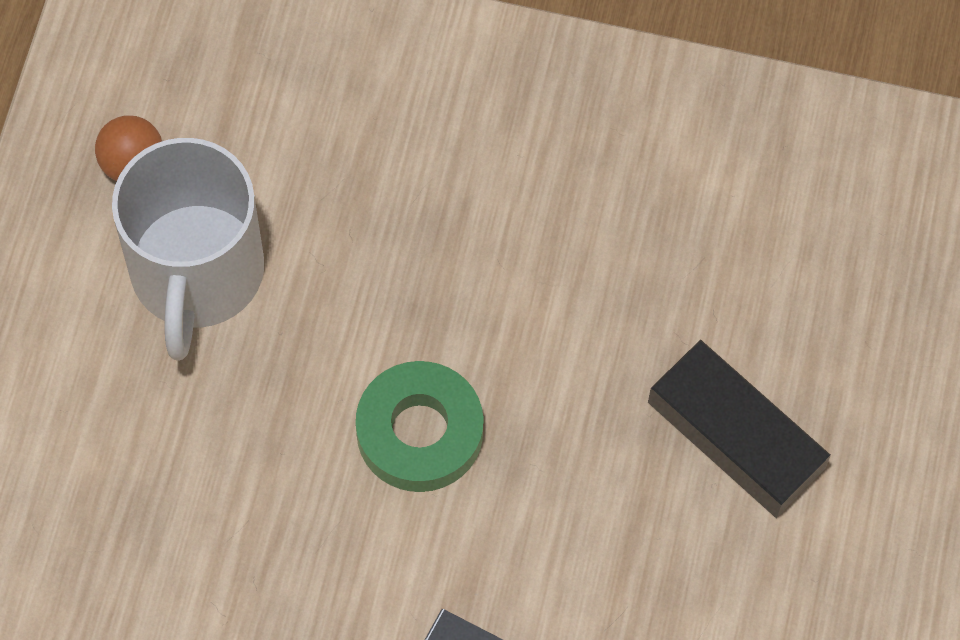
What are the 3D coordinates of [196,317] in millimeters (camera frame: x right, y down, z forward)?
(-162, -1, 1548)

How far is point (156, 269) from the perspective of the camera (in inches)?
58.68

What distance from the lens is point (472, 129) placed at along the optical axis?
5.291ft

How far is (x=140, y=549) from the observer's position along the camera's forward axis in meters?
1.511

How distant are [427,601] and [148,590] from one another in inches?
6.10

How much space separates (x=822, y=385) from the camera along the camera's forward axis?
1.553m

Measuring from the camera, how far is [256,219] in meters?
1.514

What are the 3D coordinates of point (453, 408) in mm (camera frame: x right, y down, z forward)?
(-15, 50, 1525)

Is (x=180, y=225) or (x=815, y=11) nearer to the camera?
(x=180, y=225)

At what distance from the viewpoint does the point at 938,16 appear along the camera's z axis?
8.678 ft

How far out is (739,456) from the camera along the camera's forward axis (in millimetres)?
1509

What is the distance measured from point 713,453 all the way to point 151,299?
0.330 metres

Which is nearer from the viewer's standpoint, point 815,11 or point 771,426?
point 771,426

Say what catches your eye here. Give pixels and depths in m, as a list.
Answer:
- mug (185, 224): 1.583 m

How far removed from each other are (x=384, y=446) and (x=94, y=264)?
0.684ft

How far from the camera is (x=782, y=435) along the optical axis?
1.514 metres

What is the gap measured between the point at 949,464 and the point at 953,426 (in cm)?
2.3
